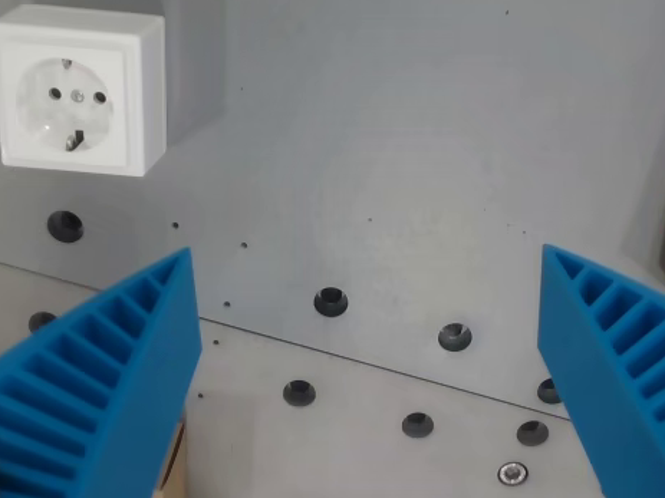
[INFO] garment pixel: no garment in this image
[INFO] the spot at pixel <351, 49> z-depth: 40.5cm
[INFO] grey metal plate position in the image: <405, 128>
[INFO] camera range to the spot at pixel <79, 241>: 45.2cm
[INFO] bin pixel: can't see any bin
